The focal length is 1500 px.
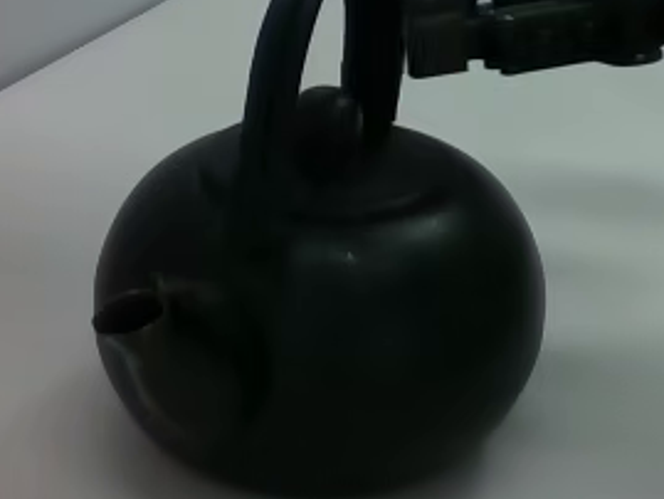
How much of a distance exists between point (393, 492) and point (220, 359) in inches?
3.09

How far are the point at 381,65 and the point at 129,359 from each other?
0.120m

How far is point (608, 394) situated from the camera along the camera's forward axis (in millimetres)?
498

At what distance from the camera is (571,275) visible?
1.887 ft

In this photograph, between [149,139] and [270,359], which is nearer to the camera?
[270,359]

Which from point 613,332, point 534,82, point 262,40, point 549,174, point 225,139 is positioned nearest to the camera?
point 262,40

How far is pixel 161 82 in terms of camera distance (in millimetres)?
757

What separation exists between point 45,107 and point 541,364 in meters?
0.310

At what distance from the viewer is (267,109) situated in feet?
1.302

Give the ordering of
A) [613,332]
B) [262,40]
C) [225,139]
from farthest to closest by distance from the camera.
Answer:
[613,332], [225,139], [262,40]

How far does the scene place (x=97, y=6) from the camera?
80.9 cm

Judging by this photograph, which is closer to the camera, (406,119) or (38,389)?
(38,389)

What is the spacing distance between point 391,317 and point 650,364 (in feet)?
0.476

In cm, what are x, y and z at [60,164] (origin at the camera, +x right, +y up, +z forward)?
(-11.7, 3.7, 65.8)

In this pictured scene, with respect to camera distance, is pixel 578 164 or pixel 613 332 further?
pixel 578 164

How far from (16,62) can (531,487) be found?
0.400 m

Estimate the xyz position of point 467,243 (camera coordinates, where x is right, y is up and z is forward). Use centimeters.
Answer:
(3.8, 0.2, 42.2)

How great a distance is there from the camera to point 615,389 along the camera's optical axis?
501 millimetres

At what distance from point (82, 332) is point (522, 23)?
0.615 feet

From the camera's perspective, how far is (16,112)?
71.1 cm

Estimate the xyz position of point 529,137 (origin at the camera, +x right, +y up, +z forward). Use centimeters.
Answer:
(9.3, 5.3, 70.1)

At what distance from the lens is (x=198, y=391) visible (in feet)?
1.325

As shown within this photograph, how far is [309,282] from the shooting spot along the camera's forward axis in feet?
1.317
